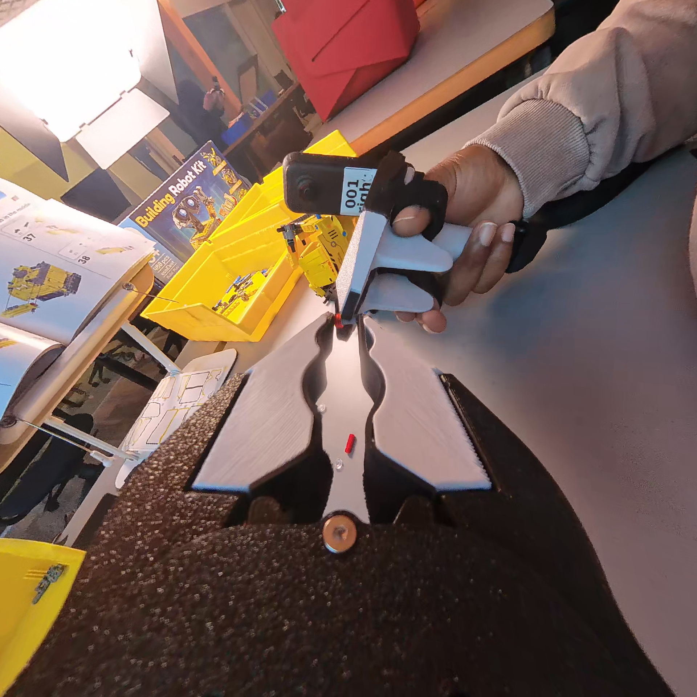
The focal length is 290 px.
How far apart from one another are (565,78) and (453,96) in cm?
40.8

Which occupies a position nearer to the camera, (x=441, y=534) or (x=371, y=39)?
(x=441, y=534)

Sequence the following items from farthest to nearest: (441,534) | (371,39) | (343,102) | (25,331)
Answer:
(343,102) > (371,39) > (25,331) > (441,534)

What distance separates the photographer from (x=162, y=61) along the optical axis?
0.507m

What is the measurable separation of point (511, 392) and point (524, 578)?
0.176 meters

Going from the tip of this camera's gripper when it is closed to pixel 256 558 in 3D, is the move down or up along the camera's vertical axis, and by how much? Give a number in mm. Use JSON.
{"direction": "down", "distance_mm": 49}

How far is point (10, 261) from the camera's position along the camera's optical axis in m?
0.322

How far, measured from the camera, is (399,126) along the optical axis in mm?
557

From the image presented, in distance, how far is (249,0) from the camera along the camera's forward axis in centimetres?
407.9

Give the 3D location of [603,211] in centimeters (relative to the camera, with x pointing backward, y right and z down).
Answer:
(-24.4, 21.3, -11.4)

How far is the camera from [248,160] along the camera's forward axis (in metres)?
2.416

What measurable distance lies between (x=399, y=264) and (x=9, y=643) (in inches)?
23.88

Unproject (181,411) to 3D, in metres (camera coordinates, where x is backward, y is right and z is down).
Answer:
(-0.431, -0.246, 0.093)

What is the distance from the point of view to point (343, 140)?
1.836 feet

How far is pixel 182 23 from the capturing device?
311.1 cm

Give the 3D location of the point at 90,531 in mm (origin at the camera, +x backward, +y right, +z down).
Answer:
(-399, -352, 249)

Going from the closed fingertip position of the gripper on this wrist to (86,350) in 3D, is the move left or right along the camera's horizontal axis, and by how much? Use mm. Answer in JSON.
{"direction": "left", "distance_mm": 297}

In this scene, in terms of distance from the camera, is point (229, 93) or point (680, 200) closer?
point (680, 200)

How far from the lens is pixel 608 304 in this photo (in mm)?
200

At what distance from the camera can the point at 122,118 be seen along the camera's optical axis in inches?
22.76

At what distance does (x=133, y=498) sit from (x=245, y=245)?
597mm

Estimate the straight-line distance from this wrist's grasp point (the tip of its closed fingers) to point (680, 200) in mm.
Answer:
268

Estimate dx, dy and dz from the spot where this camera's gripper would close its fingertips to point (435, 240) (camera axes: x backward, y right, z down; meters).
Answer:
(-0.051, 0.061, -0.061)

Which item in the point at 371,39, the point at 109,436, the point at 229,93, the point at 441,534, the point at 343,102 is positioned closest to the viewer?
the point at 441,534

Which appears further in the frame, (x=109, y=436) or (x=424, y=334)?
(x=109, y=436)

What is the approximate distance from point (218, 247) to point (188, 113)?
28.5 centimetres

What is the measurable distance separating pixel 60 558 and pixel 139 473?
1.035 ft
